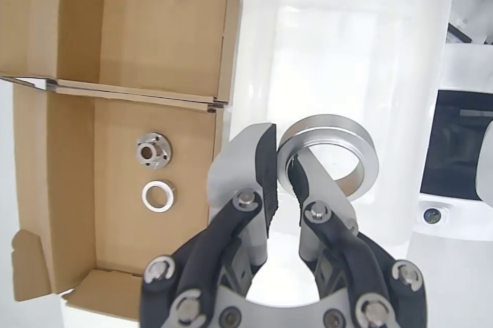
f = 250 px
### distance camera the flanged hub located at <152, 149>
Around 0.348 meters.

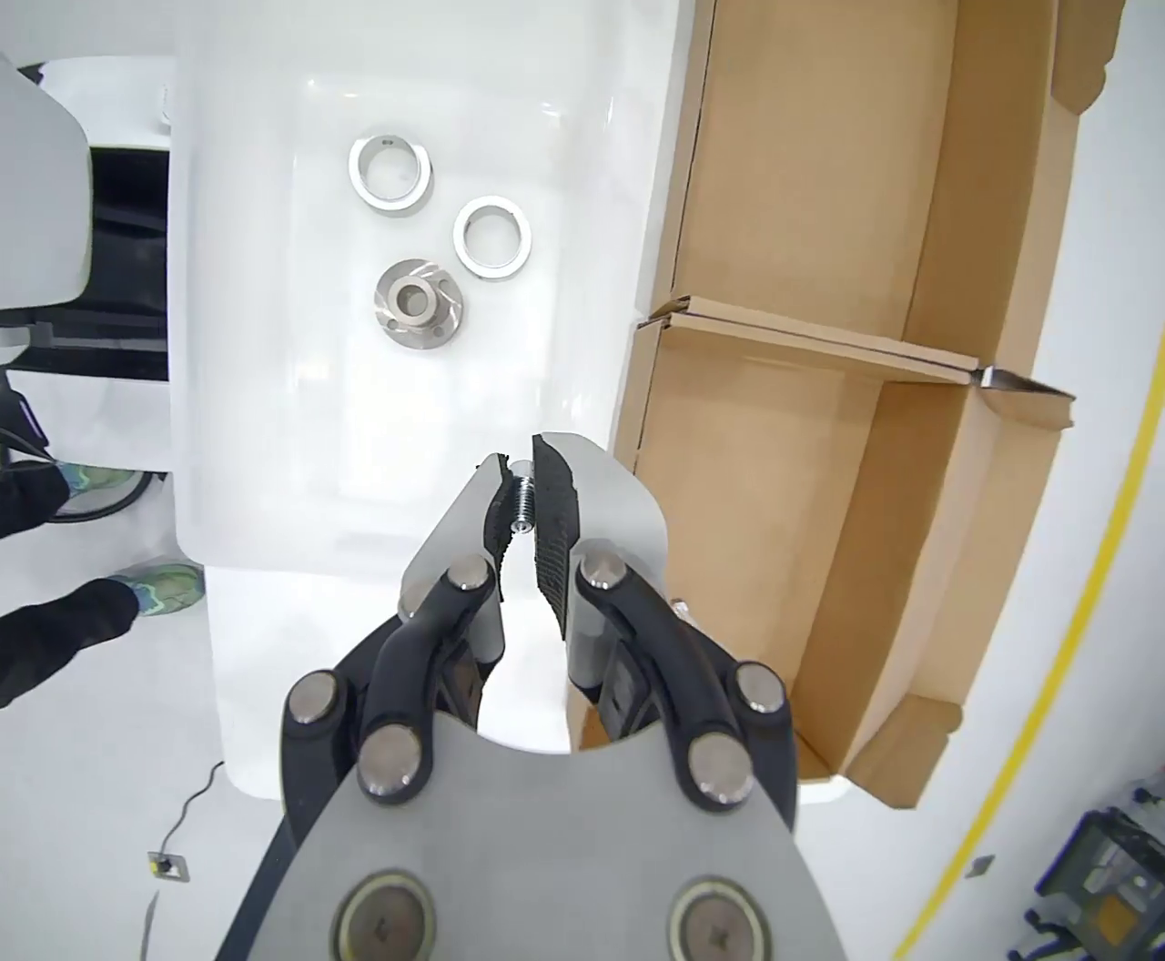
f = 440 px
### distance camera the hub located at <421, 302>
Around 0.278 meters.

